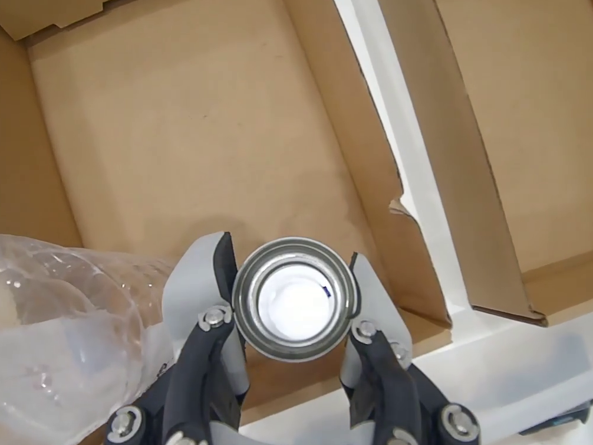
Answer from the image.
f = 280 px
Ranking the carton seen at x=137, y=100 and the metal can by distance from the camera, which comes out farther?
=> the carton
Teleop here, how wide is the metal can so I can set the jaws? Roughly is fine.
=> 5 centimetres
